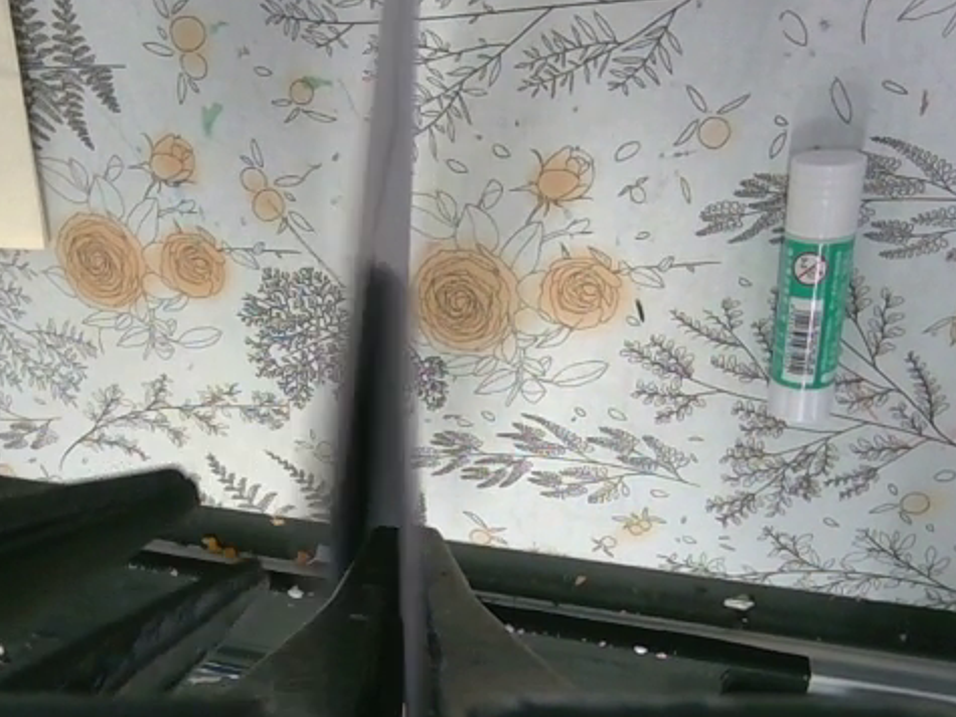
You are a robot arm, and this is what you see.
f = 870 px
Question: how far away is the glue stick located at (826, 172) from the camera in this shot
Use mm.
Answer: 241 mm

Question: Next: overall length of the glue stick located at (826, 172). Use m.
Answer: 0.084 m

